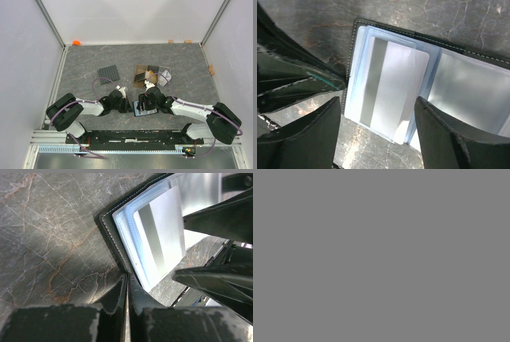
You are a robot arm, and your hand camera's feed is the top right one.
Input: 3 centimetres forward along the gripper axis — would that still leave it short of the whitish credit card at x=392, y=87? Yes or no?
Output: no
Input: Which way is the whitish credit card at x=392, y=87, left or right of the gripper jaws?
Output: right
